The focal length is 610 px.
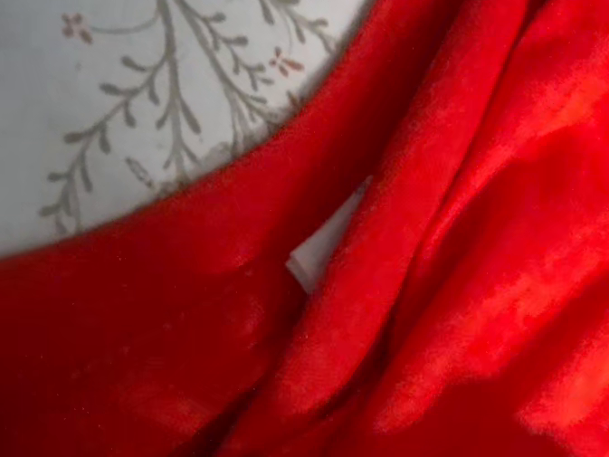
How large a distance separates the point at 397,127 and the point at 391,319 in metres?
0.04

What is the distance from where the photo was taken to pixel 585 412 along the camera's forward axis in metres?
0.15

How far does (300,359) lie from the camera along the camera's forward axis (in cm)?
10.3

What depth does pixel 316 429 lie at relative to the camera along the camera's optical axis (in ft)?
0.36

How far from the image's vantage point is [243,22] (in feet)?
0.36

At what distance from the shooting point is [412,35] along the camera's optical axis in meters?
0.12

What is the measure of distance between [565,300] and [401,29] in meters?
0.07

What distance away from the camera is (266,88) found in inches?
4.48

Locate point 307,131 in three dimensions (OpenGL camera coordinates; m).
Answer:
(0.001, 0.016, -0.114)

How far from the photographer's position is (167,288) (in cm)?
9.9

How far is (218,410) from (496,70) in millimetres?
80

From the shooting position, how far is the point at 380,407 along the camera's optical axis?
0.11 metres

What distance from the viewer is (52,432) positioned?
8.6 cm

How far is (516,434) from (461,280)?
3.9cm

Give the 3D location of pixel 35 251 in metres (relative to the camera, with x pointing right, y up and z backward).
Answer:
(-0.040, -0.003, -0.092)

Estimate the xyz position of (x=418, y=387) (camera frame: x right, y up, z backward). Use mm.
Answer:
(22, -29, -118)

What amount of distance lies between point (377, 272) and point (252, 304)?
24 mm

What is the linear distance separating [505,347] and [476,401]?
0.01 m
